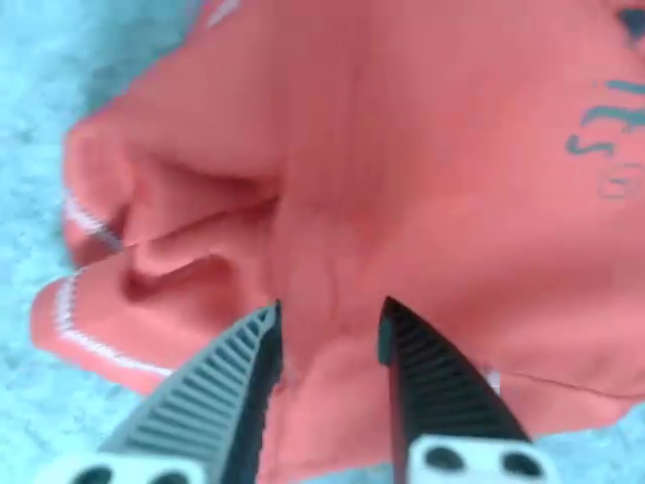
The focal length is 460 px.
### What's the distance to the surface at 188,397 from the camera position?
roughly 9.1 centimeters

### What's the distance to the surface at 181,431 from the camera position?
roughly 8.3 centimeters

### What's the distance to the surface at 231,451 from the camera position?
roughly 8.1 centimeters

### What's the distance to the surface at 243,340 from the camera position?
roughly 11.0 centimeters

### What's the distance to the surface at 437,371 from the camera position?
roughly 9.9 centimeters

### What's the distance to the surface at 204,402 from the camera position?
roughly 9.0 centimeters

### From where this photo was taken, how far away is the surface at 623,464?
roughly 21.1 centimeters

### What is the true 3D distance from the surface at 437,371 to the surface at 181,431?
roughly 5.3 centimeters

